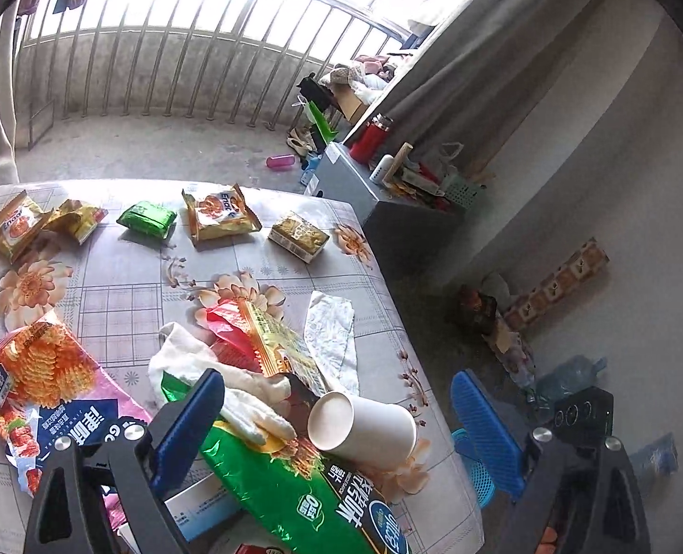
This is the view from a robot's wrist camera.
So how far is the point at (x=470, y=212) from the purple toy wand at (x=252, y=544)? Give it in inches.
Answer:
no purple toy wand in this image
need distance the yellow wrapper at (x=273, y=340) to the point at (x=301, y=104)
Give it in inches.
Answer:
52.3
Locate a tissue with one point.
Answer:
(x=334, y=331)
